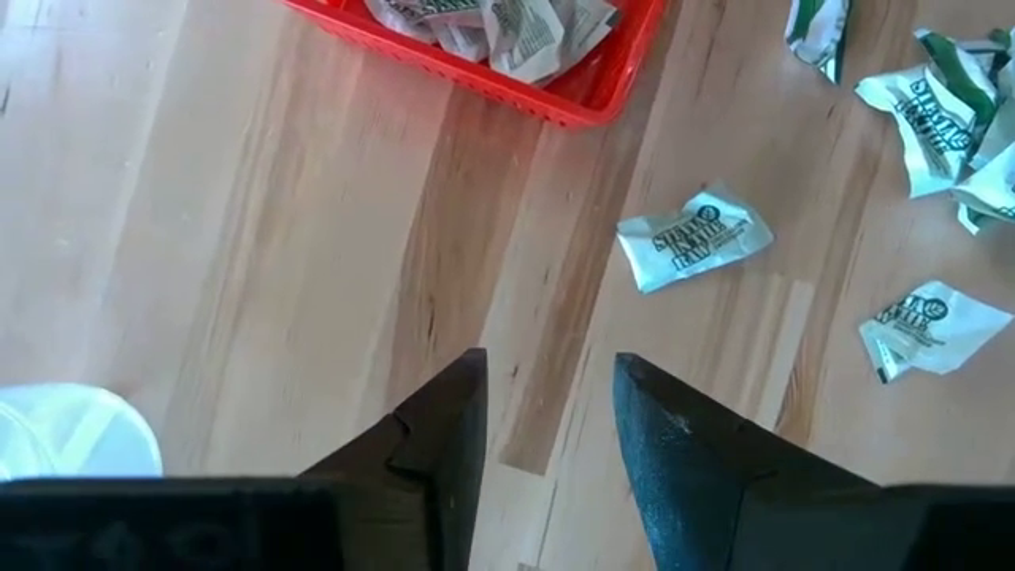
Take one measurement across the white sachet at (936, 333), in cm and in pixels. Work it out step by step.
Physical size ≈ 3.2 cm
Opposite edges: (911, 294), (958, 367)
Size in pixels = √((958 − 911)² + (367 − 294)²) = 87 px
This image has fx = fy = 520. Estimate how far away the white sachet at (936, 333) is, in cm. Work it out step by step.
Distance from the camera = focal length × physical size / size in pixels = 520 × 3.2 / 87 = 19.1 cm
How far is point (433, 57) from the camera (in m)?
0.19
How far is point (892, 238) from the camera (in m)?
0.21
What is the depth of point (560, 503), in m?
0.22
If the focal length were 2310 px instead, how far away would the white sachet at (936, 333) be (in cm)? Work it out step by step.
Distance from the camera = focal length × physical size / size in pixels = 2310 × 3.2 / 87 = 85.0 cm
